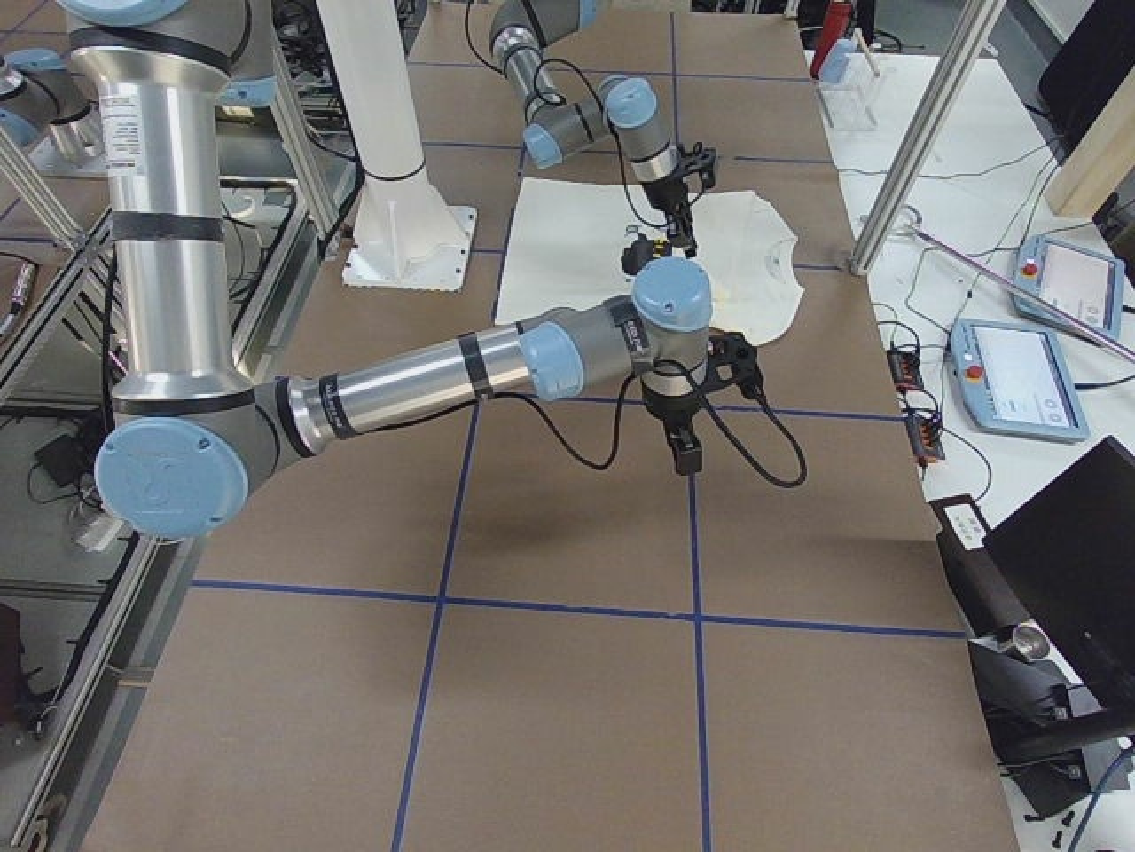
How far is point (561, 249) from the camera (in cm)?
148.9
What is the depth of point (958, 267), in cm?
160.5
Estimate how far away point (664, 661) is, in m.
0.97
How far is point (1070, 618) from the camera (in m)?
0.90
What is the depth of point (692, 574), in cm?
104.8
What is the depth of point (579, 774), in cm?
88.3
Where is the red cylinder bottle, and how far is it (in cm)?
(834, 29), 197.8 cm
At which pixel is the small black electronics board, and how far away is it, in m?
(905, 364), 1.375 m
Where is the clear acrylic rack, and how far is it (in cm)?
(848, 84), 191.4 cm
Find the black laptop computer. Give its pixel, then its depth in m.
(1066, 558), 0.874 m
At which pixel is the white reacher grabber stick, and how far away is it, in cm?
(910, 220), 170.8 cm
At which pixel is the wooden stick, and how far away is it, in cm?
(857, 32), 192.2 cm
